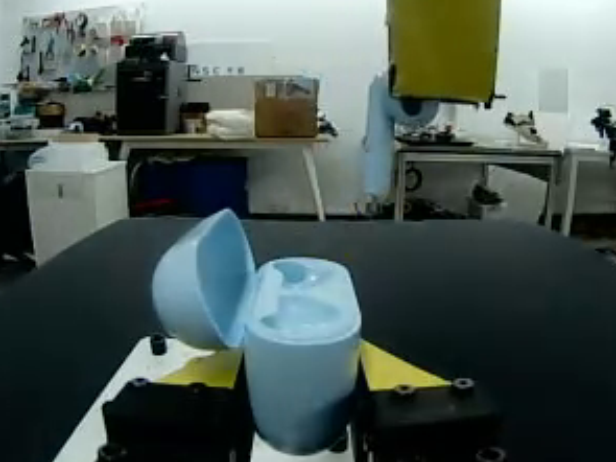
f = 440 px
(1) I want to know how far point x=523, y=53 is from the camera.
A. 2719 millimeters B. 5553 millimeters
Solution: A.
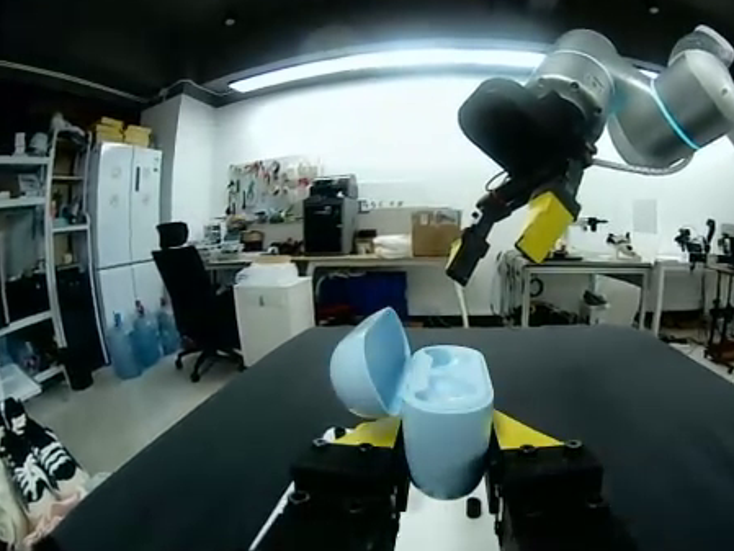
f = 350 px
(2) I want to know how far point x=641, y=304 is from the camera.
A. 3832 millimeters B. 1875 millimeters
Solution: B.
